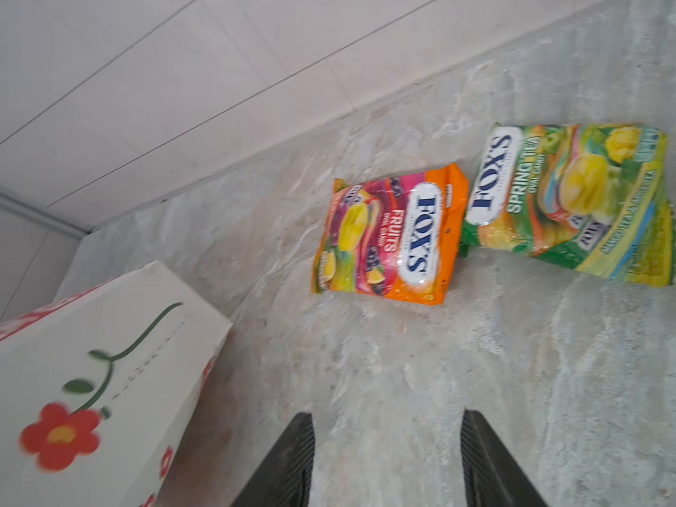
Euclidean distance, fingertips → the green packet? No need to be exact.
233mm

